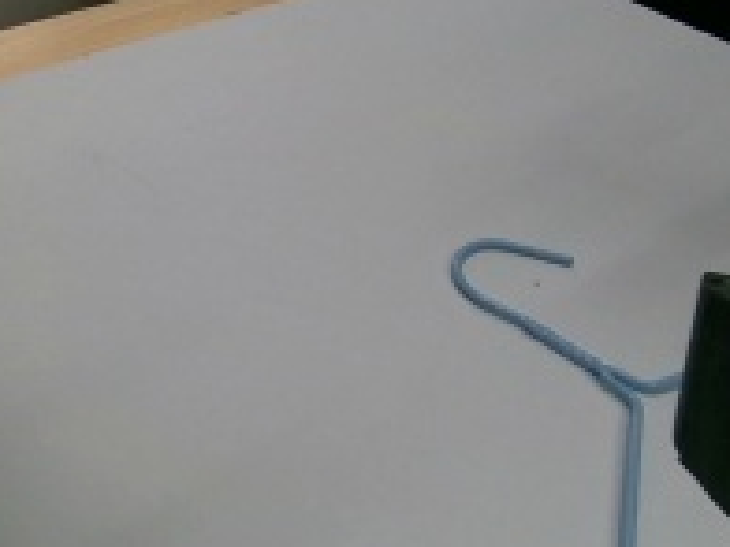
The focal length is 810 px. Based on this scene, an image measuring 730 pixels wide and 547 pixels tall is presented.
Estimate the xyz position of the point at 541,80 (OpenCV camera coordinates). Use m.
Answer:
(0.108, -0.122, 0.531)

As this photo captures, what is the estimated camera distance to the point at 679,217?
0.440 m

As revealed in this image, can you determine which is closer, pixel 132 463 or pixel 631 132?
pixel 132 463

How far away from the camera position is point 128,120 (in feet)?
1.396

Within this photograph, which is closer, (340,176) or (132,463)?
(132,463)

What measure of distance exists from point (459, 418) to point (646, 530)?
0.232 ft

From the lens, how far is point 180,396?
0.298 metres

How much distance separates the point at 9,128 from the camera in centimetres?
40.2

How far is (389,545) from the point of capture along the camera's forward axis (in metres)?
0.270

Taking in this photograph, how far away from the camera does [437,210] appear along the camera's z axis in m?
0.410

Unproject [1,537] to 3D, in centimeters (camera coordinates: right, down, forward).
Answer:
(-11.5, 8.4, 24.3)

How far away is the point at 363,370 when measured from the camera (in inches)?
12.77

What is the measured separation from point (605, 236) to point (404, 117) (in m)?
0.129

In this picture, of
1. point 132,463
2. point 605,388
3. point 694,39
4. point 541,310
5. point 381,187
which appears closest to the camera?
point 132,463

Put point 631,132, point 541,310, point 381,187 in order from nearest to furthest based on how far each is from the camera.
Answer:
point 541,310
point 381,187
point 631,132

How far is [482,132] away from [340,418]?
227mm

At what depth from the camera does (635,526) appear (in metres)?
0.294

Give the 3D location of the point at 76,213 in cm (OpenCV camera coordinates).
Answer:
(-13.5, -2.8, 36.2)

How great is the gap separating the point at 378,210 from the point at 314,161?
49 mm

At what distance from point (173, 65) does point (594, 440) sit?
1.038 ft

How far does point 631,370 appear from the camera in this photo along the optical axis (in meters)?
0.352

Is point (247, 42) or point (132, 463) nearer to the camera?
point (132, 463)

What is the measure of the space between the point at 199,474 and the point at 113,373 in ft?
0.181
